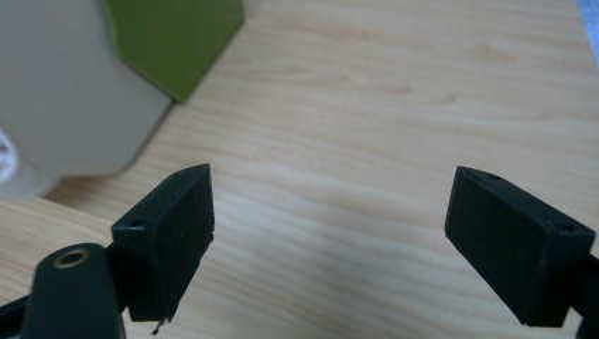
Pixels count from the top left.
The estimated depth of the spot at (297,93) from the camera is 236 millimeters.
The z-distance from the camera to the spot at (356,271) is 161 millimeters.
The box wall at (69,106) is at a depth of 150 millimeters.
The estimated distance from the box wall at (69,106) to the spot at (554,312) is 199 millimeters.
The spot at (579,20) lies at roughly 283 millimeters from the camera.
